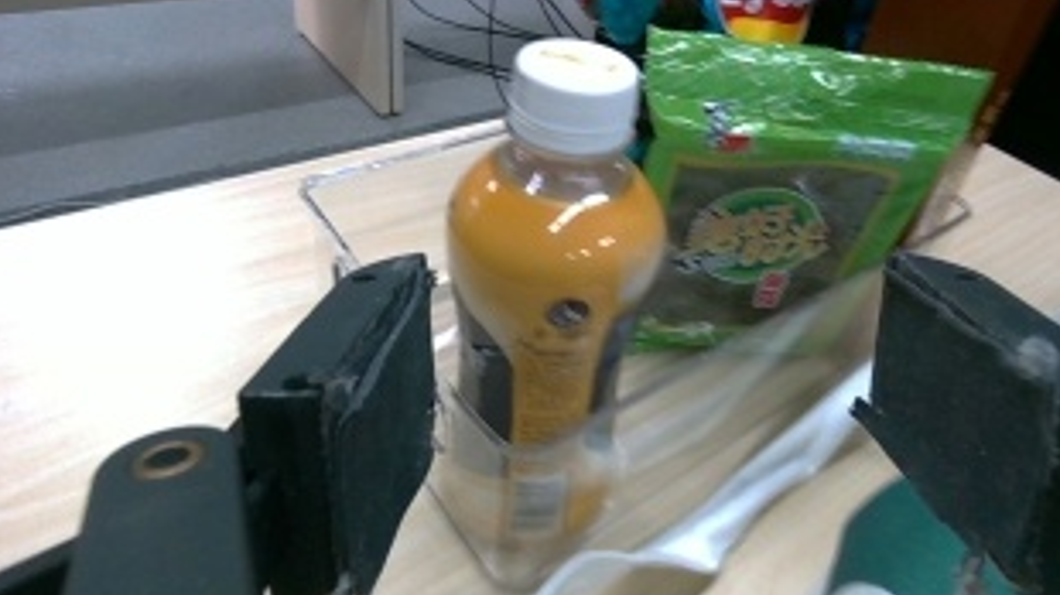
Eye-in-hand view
If this photo were flipped top-to-bottom, would the orange-juice bottle @ column 555, row 220 appear to the right or left of the green packet @ column 808, row 131?

Left.

If a pointer moved straight across the picture from left to right, would it pass the green packet @ column 808, row 131 before the white cap @ column 576, row 80?

No.

With scissors working down from the picture's top, which of the white cap @ column 576, row 80 or the orange-juice bottle @ column 555, row 220 do they reach first?

The white cap.

